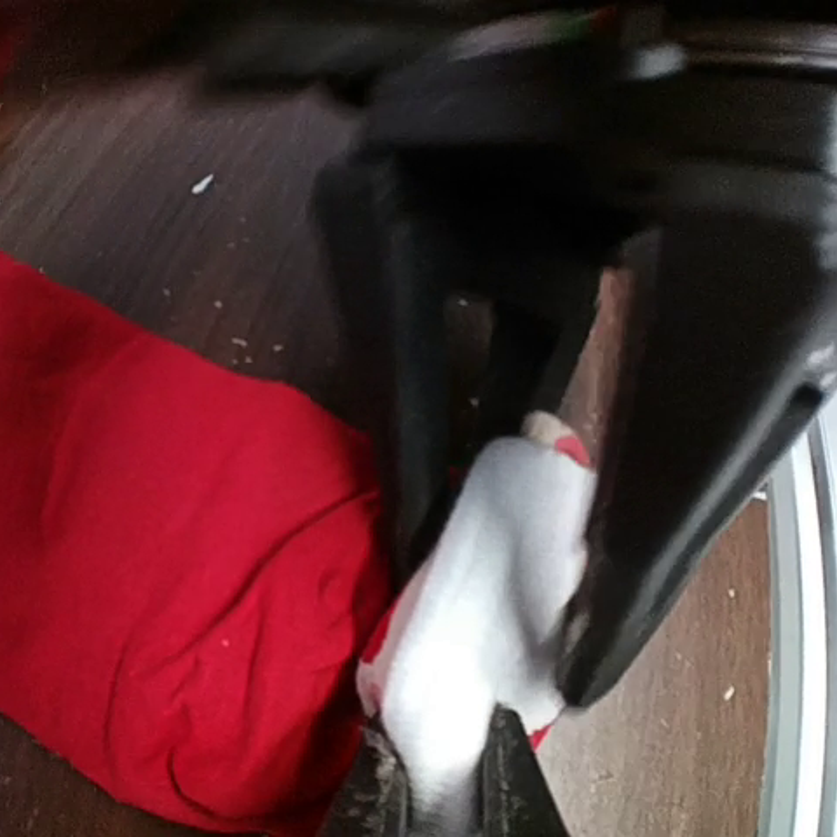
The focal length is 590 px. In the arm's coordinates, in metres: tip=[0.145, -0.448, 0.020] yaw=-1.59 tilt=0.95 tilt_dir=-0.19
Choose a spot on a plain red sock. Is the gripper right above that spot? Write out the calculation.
Plain red sock: pixel (117, 527)
Going straight down, the gripper lands at: (428, 733)
Error right in the image ≈ -0.063 m
Error up in the image ≈ 0.033 m
Image right, in the arm's axes = (cos(yaw), sin(yaw)) = (cos(-1.59), sin(-1.59)) = (-0.019, -1.000)
Image up, in the arm's axes = (-sin(yaw), cos(yaw)) = (1.000, -0.019)
Move = error right × image right + error up × image up = -0.063 × (-0.019, -1.000) + 0.033 × (1.000, -0.019) = (0.034, 0.062) m
Goal = tip + move = (0.145, -0.448) + (0.034, 0.062) = (0.179, -0.386) m
Length of the move = √(0.034² + 0.062²) = 0.071 m
Lined up (within 0.02 m)? 0.071 ≥ 0.02, so no
